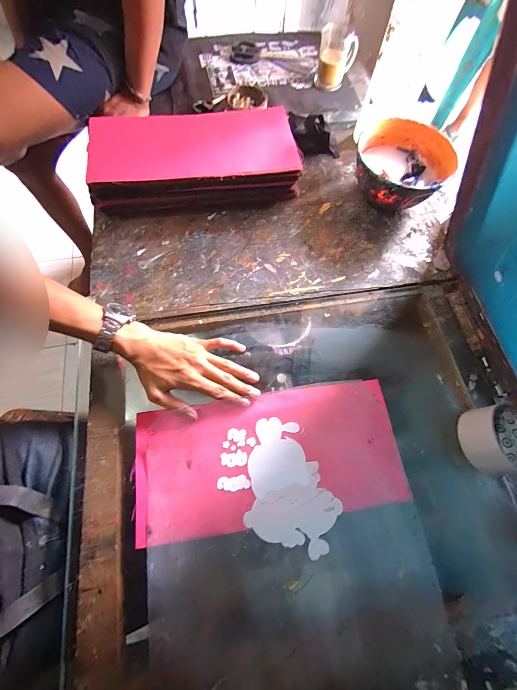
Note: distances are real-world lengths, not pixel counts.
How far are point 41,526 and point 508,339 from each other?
0.613 metres

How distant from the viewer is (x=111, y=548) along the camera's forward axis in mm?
351

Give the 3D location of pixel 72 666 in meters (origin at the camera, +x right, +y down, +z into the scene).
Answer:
(-0.196, 0.337, 0.308)

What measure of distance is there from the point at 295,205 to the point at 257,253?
12.8 centimetres

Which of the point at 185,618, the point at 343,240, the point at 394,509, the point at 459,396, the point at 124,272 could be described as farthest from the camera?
the point at 343,240

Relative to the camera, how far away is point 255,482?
0.376m

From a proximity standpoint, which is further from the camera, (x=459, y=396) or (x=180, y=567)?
(x=459, y=396)

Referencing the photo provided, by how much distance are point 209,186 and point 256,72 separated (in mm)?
395

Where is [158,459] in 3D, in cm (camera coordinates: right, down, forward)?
(-12.9, 14.9, 38.0)

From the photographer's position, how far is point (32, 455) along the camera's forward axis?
15.01 inches

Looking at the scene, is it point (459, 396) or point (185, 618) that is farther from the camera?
point (459, 396)

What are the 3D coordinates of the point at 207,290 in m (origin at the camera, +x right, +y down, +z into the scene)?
(-0.083, -0.089, 0.475)

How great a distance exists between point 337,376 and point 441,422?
156 mm

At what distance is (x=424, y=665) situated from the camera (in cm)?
31.7

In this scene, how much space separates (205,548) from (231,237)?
461mm

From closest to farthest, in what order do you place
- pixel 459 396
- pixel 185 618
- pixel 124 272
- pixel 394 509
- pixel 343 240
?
pixel 185 618 < pixel 394 509 < pixel 459 396 < pixel 124 272 < pixel 343 240

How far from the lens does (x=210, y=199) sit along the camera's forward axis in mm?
514

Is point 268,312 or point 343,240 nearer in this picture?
point 268,312

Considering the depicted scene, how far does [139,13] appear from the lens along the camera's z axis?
1.541 feet

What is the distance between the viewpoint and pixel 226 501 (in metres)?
0.366

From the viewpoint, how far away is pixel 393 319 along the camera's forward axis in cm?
47.2

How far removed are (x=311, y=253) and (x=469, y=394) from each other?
329 millimetres

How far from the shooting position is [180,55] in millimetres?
622
